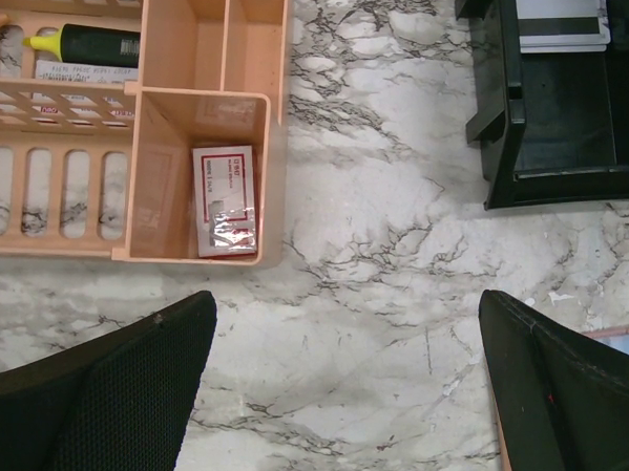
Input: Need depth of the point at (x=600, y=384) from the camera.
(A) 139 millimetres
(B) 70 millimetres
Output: (B) 70 millimetres
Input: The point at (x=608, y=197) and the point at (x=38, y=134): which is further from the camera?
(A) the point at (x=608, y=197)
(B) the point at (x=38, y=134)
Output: (B) the point at (x=38, y=134)
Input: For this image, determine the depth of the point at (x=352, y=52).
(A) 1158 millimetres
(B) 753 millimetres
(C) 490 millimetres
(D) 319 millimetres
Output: (D) 319 millimetres
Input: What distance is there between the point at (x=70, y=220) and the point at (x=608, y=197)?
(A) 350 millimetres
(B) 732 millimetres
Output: (A) 350 millimetres
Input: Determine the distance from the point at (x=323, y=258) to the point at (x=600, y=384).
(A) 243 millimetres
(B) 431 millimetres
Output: (A) 243 millimetres
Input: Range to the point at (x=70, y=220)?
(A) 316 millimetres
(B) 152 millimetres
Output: (A) 316 millimetres
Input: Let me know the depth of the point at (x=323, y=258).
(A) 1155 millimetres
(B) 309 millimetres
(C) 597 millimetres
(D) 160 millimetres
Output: (B) 309 millimetres
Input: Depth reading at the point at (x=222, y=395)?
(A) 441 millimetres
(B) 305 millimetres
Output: (B) 305 millimetres
